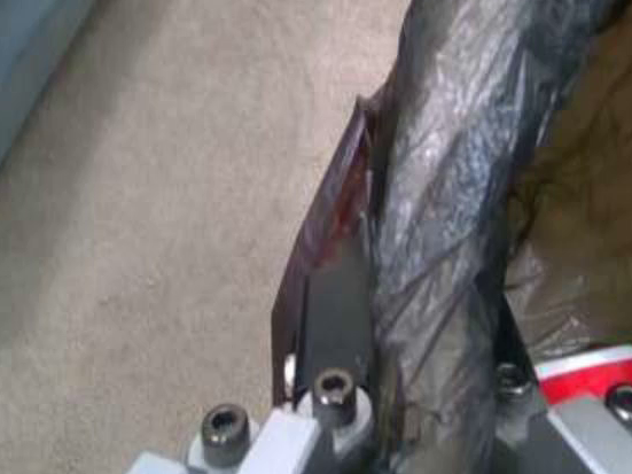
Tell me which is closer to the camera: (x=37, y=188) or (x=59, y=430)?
(x=59, y=430)

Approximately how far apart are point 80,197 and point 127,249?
0.063m

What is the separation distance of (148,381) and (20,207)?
179mm

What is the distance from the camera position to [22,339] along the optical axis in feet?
1.462

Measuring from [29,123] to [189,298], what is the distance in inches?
8.62

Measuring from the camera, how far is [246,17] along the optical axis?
0.662 metres

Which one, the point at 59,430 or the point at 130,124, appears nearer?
the point at 59,430

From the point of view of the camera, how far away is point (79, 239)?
0.496m

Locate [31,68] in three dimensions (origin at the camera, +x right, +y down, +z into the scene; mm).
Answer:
(-269, -120, 540)

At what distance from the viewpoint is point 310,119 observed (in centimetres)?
59.6

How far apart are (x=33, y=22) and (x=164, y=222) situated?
174 mm

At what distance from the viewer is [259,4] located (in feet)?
2.222

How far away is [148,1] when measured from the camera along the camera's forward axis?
650 mm

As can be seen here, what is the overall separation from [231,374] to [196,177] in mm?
161

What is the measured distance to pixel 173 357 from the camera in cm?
45.4

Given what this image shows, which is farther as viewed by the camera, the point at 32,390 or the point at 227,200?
the point at 227,200

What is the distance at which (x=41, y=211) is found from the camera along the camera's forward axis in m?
0.504

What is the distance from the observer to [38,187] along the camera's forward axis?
516 mm

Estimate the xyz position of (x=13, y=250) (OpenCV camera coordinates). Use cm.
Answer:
(-25.5, 0.9, 48.1)

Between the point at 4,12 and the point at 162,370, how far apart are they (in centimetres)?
21.9

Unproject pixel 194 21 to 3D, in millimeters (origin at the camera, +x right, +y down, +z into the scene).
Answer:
(-138, -185, 647)
